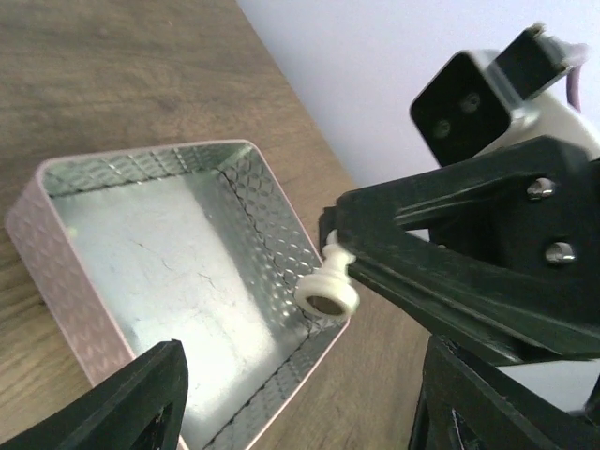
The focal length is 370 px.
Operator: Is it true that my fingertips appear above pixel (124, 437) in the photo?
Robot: yes
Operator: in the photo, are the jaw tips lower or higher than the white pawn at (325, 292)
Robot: lower
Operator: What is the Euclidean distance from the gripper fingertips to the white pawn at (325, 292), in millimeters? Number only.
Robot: 21
